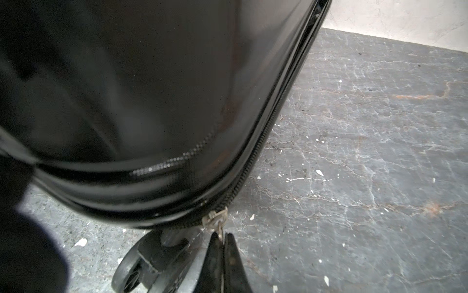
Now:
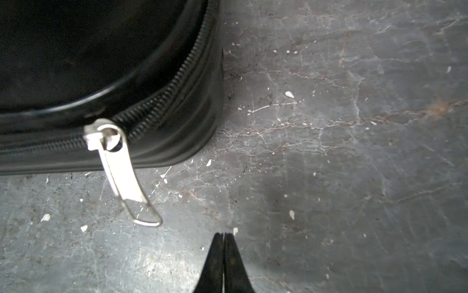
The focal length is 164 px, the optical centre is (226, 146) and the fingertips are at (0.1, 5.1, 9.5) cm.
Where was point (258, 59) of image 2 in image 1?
[295, 140]
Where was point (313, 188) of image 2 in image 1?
[343, 258]
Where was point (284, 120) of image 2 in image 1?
[316, 192]
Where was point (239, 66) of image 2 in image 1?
[280, 142]
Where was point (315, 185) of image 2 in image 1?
[344, 255]
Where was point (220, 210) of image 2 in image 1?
[261, 265]
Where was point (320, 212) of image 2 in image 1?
[351, 283]
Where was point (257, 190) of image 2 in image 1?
[295, 251]
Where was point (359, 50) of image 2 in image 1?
[369, 151]
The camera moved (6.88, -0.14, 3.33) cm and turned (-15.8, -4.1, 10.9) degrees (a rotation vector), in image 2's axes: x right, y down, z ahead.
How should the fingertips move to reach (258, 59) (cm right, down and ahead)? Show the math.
Match in image 1: (295, 140)
Lens distortion: small
Without the rotation = (295, 140) rotated by (15.8, 4.1, -10.9) degrees = (307, 76)
Shift in x = 307 − 258 = 49 px
Pixels from centre = 307 − 226 = 81 px
Depth = (focal length × move right − pixels from centre × move ahead) ÷ shift = (164 × 6.88 − 81 × 3.33) ÷ 49 = (1128.32 − 269.73) ÷ 49 = 858.59 ÷ 49 = 17.5 cm
Right of the camera ≈ 3.5 cm
Down from the camera ≈ -8.7 cm
Offset = (right, down, depth) − fingertips = (3.5, -8.7, 17.5) − (0.1, 5.1, 9.5) = (3.4, -13.8, 8.0) cm
Would closing now pinch that exact spot? no
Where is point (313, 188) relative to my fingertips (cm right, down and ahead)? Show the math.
Match in image 1: (343, 258)
Lens distortion: small
Without the rotation = (343, 258) rotated by (15.8, 4.1, -10.9) degrees = (360, 183)
Shift in x = 360 − 313 = 47 px
Pixels from centre = 360 − 226 = 134 px
Depth = (focal length × move right − pixels from centre × move ahead) ÷ shift = (164 × 6.88 − 134 × 3.33) ÷ 47 = (1128.32 − 446.22) ÷ 47 = 682.1 ÷ 47 = 14.5 cm
Right of the camera ≈ 7.6 cm
Down from the camera ≈ 3.5 cm
Offset = (right, down, depth) − fingertips = (7.6, 3.5, 14.5) − (0.1, 5.1, 9.5) = (7.5, -1.6, 5.0) cm
Would closing now pinch that exact spot? no
